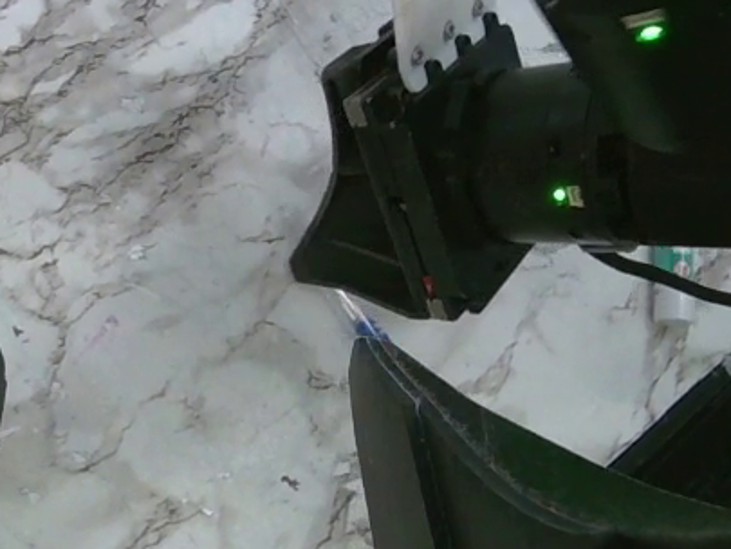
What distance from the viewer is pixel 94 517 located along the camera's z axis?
0.994ft

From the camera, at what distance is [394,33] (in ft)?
0.78

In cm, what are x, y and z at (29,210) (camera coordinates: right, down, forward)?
(-14.1, -2.7, 31.0)

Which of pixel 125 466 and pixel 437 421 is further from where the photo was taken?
pixel 125 466

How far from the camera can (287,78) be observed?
38.4cm

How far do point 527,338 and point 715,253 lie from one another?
0.15m

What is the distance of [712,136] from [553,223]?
0.07 metres

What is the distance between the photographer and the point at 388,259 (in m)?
0.31

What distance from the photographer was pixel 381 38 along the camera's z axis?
24.8cm

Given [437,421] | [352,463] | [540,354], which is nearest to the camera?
[437,421]

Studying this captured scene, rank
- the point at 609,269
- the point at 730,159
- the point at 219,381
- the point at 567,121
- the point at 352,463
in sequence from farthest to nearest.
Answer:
the point at 609,269 > the point at 352,463 > the point at 219,381 > the point at 567,121 > the point at 730,159

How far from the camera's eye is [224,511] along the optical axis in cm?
33.1

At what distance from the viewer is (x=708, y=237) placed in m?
0.23

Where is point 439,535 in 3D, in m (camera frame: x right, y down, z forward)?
(0.008, 0.031, 0.098)

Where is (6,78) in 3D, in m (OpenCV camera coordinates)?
(-0.154, -0.085, 0.313)

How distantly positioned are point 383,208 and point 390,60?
0.05 m

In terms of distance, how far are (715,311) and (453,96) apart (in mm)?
311

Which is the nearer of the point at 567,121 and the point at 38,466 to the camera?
the point at 567,121

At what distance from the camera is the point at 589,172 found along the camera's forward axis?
229 millimetres

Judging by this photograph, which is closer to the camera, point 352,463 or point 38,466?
point 38,466

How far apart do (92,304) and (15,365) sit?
0.04m

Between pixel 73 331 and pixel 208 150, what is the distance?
10.5cm

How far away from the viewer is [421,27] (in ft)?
0.79
